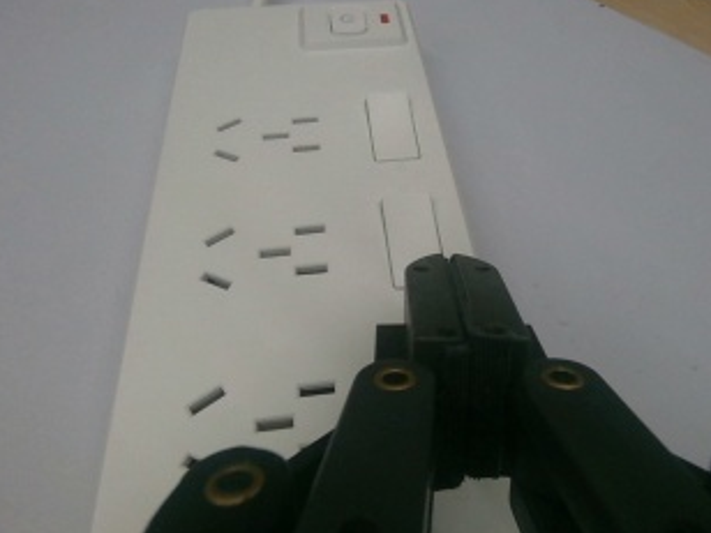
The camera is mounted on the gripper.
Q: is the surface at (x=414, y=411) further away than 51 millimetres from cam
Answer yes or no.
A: yes
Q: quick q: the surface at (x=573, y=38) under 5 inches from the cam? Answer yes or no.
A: no
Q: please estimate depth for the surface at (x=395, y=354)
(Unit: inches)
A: 3.4 inches or so.
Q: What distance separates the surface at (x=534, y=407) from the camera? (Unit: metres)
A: The depth is 0.064 metres.
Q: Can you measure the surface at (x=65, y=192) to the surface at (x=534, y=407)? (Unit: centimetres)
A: Close to 17.4 centimetres.
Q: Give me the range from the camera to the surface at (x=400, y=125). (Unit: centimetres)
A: 15.6 centimetres from the camera.
